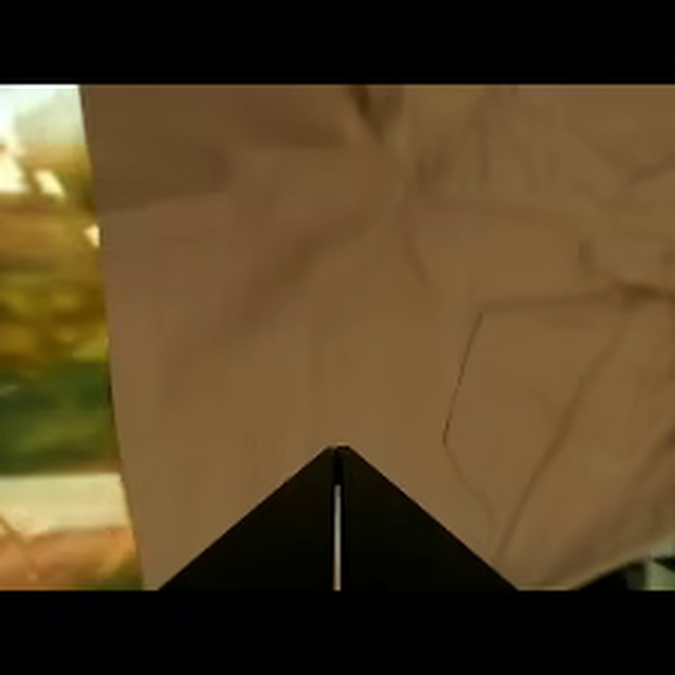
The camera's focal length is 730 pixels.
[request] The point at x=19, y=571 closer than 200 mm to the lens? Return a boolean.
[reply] False
